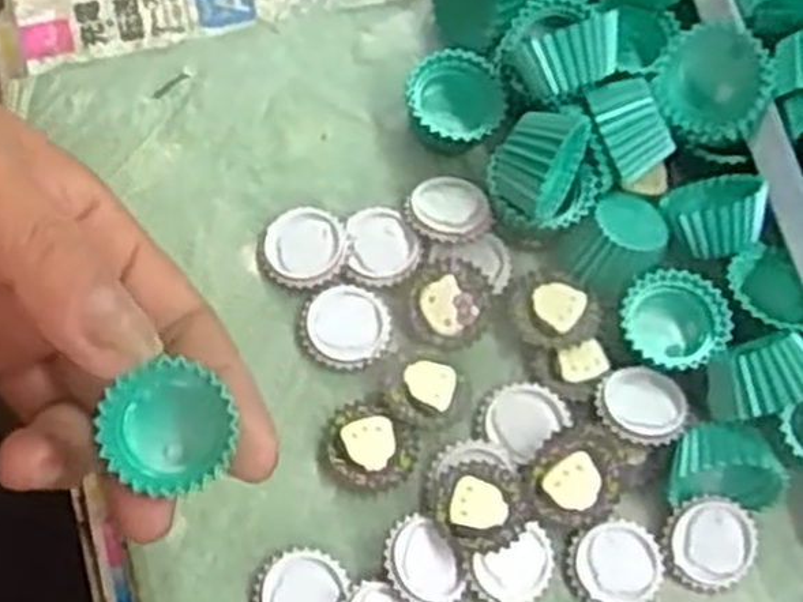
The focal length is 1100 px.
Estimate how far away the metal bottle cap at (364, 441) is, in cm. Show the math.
Edge pixels: (322, 447), (418, 447)
True span ≈ 2.9 cm
Span in the image = 418 − 322 = 96 px
Distance = focal length × true span / span in the image = 1100 × 2.9 / 96 = 33.2 cm
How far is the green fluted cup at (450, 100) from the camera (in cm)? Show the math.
Edge pixels: (405, 99), (507, 100)
True span ≈ 3.4 cm
Span in the image = √((507 − 405)² + (100 − 99)²) = 102 px
Distance = focal length × true span / span in the image = 1100 × 3.4 / 102 = 36.7 cm
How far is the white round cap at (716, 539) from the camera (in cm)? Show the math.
Edge pixels: (710, 497), (710, 593)
True span ≈ 2.8 cm
Span in the image = 593 − 497 = 96 px
Distance = focal length × true span / span in the image = 1100 × 2.8 / 96 = 32.1 cm
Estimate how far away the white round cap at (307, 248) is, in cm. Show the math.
Edge pixels: (257, 248), (346, 248)
True span ≈ 2.8 cm
Span in the image = 346 − 257 = 89 px
Distance = focal length × true span / span in the image = 1100 × 2.8 / 89 = 34.6 cm
